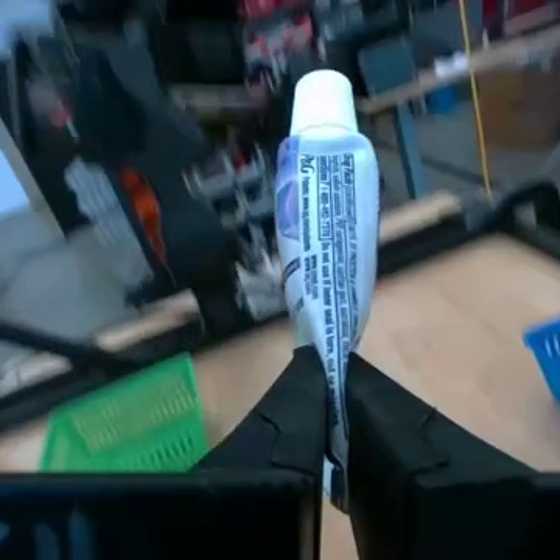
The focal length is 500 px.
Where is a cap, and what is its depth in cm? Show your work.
Pixel: (322, 94)
Edges: (294, 103), (353, 100)
Apparent size = √((353 − 294)² + (103 − 100)²) = 59 px
Actual size ≈ 1.4 cm
Distance = focal length × actual size / apparent size = 500 × 1.4 / 59 = 11.9 cm
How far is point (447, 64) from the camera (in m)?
2.160
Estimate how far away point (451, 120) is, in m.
4.315
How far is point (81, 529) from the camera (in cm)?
3.6
